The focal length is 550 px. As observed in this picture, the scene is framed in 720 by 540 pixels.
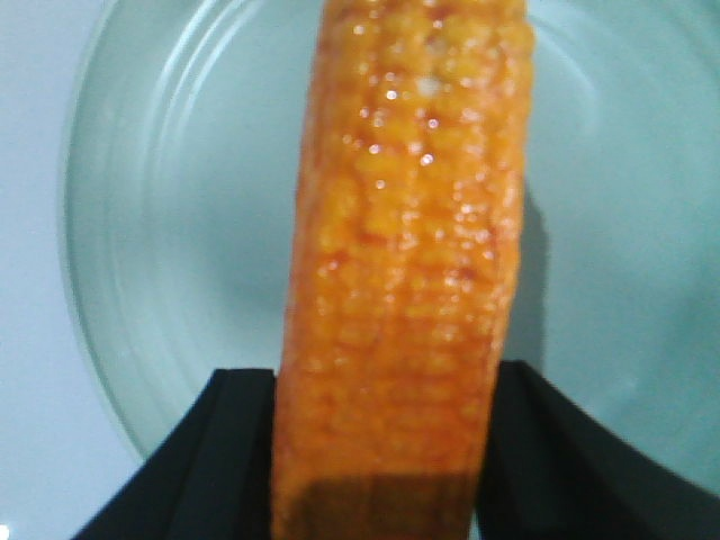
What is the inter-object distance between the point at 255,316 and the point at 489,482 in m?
0.097

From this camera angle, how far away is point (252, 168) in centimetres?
16.5

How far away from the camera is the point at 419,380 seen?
0.274 feet

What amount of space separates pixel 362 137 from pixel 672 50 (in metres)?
0.095

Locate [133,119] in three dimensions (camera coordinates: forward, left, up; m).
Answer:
(0.165, 0.066, 0.041)

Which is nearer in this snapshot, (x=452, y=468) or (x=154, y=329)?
(x=452, y=468)

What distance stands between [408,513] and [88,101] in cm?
13.9

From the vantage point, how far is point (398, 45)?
80mm

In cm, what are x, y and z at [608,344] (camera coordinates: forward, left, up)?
(14.2, -6.4, -2.2)

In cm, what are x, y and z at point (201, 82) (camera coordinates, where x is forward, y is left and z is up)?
(16.5, 4.6, 5.1)

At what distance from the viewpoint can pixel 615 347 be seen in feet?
0.463

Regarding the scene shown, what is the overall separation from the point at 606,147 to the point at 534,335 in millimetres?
51

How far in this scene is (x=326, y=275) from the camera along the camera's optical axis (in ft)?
0.273

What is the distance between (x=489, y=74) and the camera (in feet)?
0.267

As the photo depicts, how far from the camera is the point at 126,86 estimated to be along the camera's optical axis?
0.530 ft

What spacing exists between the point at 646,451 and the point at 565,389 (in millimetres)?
23

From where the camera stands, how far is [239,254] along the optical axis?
0.169m

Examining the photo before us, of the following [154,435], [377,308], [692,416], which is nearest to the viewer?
[377,308]

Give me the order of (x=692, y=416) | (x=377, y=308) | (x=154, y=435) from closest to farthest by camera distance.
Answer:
(x=377, y=308)
(x=692, y=416)
(x=154, y=435)

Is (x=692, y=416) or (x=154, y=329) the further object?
(x=154, y=329)

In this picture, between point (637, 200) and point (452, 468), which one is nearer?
point (452, 468)

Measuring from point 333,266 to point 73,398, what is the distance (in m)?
0.161

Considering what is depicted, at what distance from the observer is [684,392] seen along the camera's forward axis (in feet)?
0.440
